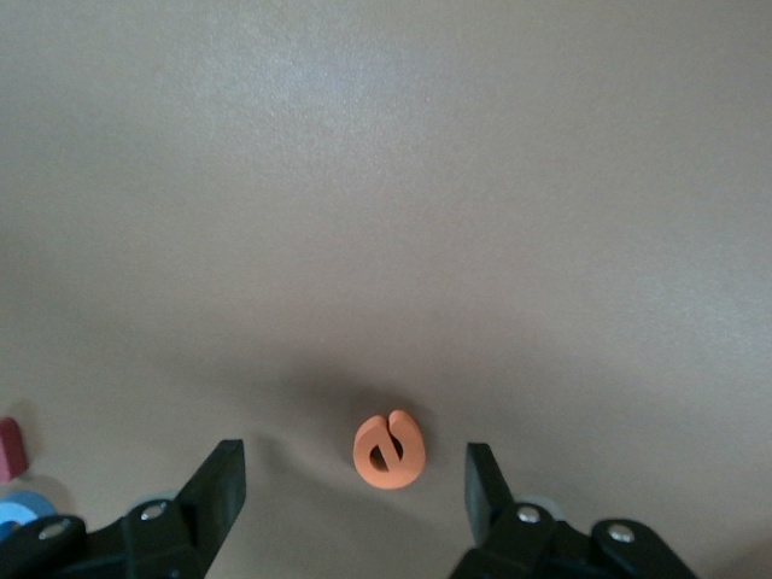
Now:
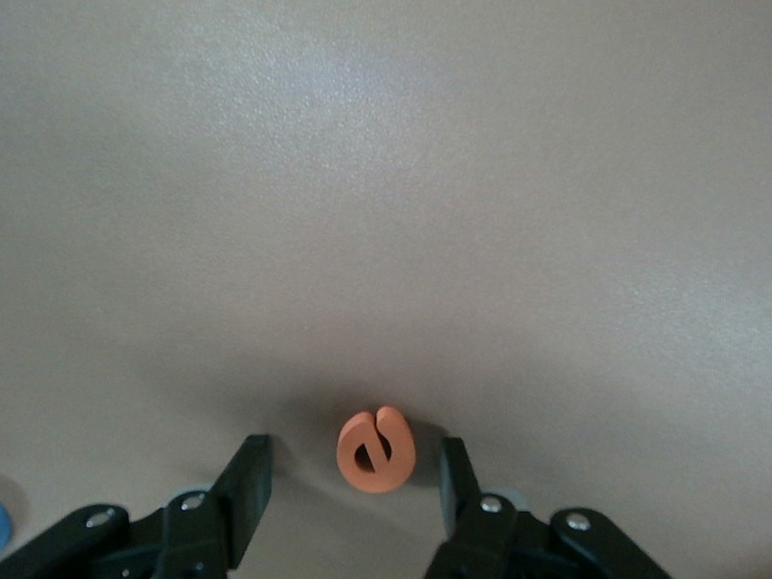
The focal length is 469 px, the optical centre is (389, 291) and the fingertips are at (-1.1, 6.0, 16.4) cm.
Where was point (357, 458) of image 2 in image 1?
[372, 458]
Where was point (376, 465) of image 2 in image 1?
[390, 463]
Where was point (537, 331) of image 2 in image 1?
[541, 322]
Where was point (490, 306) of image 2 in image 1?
[495, 300]
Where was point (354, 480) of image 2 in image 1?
[369, 478]
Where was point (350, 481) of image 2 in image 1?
[365, 479]
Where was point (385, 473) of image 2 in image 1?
[398, 471]
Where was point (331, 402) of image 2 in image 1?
[342, 391]
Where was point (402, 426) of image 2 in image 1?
[413, 428]
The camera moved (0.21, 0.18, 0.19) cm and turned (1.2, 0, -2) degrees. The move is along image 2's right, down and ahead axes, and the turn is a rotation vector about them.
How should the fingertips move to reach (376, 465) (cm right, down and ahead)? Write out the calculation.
Same point in image 1: (390, 463)
Lens distortion: small
Corrected for the turn = (390, 463) rotated by (-1.2, 0, 2) degrees = (384, 474)
Disparity in y = 474 - 465 = 9 px, too small to triangulate
Depth by eye ≈ 15.2 cm
Right of the camera = (x - centre x) × depth / focal length = (376 - 389) × 15.2 / 469 = -0.4 cm
Down from the camera = (y - centre y) × depth / focal length = (465 - 291) × 15.2 / 469 = 5.6 cm
Offset = (right, down, depth) - fingertips = (-0.4, 5.6, 15.2) - (-1.1, 6.0, 16.4) = (0.7, -0.4, -1.2) cm
Between the fingers? yes
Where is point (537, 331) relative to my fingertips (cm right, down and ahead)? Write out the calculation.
Same point in image 1: (541, 322)
Lens distortion: small
Corrected for the turn = (541, 322) rotated by (-1.2, 0, 2) degrees = (540, 337)
Disparity in y = 337 - 331 = 6 px, too small to triangulate
Depth by eye ≈ 15.6 cm
Right of the camera = (x - centre x) × depth / focal length = (537 - 389) × 15.6 / 469 = 4.9 cm
Down from the camera = (y - centre y) × depth / focal length = (331 - 291) × 15.6 / 469 = 1.3 cm
Offset = (right, down, depth) - fingertips = (4.9, 1.3, 15.6) - (-1.1, 6.0, 16.4) = (6.0, -4.7, -0.8) cm
Between the fingers? no
